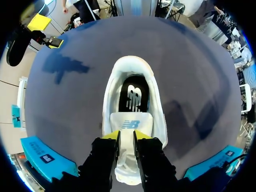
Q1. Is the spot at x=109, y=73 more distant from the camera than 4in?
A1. yes

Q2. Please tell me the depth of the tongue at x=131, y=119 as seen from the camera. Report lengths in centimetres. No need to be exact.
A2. approx. 12cm

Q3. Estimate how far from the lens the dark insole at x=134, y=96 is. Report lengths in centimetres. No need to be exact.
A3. approx. 16cm

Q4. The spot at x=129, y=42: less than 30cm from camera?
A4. yes

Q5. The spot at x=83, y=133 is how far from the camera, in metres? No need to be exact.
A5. approx. 0.21m

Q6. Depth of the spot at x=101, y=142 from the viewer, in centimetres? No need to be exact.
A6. approx. 8cm

